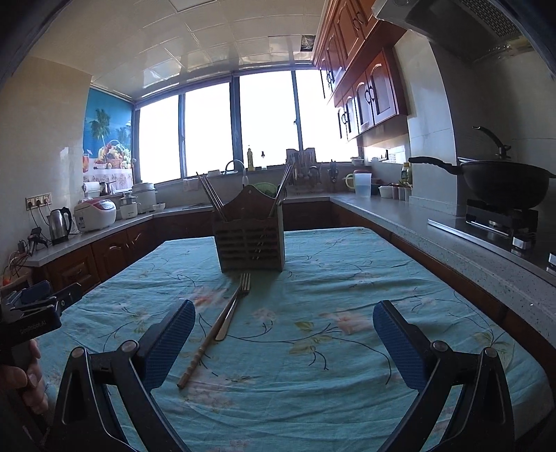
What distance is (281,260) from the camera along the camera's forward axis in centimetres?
45.9

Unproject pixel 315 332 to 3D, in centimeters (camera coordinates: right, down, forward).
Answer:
(4.2, 12.0, 25.3)

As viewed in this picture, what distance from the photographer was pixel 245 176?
186.1 cm

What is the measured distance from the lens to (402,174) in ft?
4.021

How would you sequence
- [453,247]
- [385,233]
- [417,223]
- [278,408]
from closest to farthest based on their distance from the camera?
[278,408], [453,247], [417,223], [385,233]

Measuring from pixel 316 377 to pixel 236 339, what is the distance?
116mm

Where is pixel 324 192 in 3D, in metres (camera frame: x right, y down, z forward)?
(0.362, -0.390, 1.787)

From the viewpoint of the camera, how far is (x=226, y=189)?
2003mm

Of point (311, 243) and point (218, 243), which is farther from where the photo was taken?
point (311, 243)

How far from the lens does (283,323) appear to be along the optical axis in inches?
10.97

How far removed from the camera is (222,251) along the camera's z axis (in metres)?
0.462

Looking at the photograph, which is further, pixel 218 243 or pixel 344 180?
pixel 344 180

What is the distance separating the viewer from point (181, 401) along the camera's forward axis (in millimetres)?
148

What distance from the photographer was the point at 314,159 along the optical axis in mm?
1844

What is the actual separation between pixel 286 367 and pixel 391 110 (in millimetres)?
1174

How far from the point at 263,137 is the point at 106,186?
5.516ft

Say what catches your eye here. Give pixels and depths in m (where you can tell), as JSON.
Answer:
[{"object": "metal fork", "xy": [227, 321], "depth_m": 0.288}, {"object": "counter", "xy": [451, 243], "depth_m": 0.347}, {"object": "teal floral tablecloth", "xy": [347, 285], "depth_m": 0.360}, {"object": "wooden utensil holder", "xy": [249, 236], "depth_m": 0.445}, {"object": "wok", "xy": [504, 184]}, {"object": "single wooden chopstick", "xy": [205, 344], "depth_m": 0.233}]

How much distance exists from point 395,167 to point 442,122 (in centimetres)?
89.0
